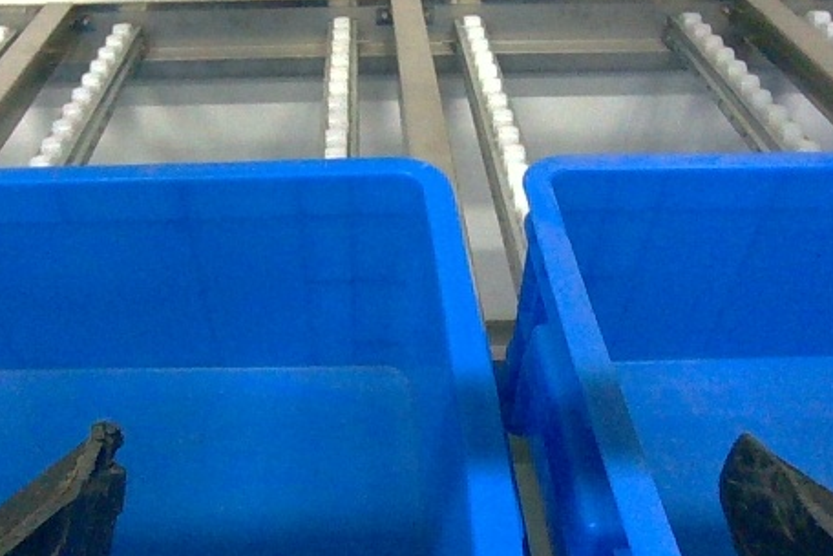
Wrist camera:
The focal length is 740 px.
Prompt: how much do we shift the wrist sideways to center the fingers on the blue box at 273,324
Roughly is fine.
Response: left: 6 cm

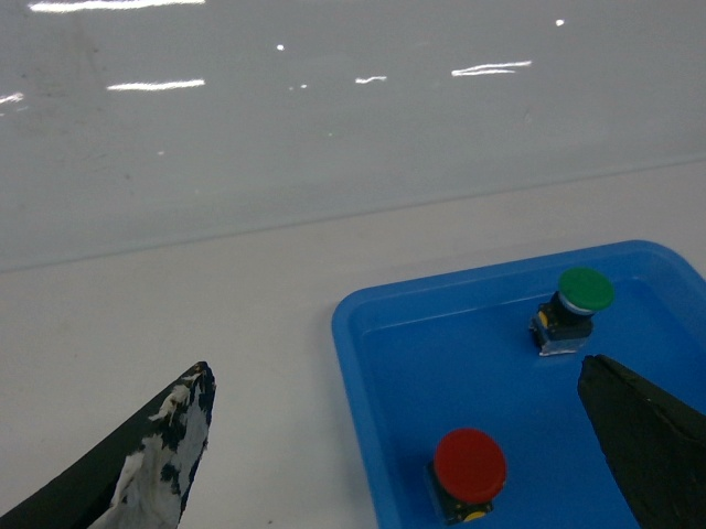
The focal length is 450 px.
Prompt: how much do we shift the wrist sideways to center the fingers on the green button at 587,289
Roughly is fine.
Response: right: 15 cm

